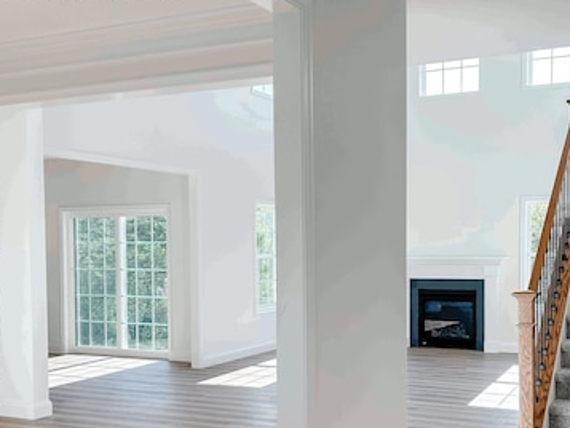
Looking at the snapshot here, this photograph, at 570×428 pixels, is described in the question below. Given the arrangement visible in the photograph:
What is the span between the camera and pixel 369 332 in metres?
3.33

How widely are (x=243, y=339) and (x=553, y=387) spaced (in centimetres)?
530

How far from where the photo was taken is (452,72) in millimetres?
10355

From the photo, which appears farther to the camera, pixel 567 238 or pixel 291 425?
pixel 567 238

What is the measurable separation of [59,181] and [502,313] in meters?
6.11

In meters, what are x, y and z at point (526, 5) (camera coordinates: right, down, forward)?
(1.23, -1.06, 3.91)

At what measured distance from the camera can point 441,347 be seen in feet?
33.2

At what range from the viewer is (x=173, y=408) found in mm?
6723

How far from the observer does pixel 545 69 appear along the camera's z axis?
9.64 meters

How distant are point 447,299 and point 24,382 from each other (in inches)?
221

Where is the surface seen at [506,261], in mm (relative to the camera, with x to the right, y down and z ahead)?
(2857, 604, 9677)

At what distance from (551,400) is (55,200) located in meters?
7.56

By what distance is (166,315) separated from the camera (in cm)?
972

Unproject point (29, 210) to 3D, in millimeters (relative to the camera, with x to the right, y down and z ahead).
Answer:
(-2172, -25, 6719)

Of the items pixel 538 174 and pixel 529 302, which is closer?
pixel 529 302

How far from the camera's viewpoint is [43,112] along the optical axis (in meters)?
7.07

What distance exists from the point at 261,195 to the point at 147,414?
14.5ft

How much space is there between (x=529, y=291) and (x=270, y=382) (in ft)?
12.6

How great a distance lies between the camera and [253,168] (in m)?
10.2

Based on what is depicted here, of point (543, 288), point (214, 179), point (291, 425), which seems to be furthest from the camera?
point (214, 179)

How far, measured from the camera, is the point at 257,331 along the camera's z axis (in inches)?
395

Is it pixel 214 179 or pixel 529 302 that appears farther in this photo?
pixel 214 179

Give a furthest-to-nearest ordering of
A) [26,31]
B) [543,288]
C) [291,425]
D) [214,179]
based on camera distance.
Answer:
[214,179], [543,288], [26,31], [291,425]
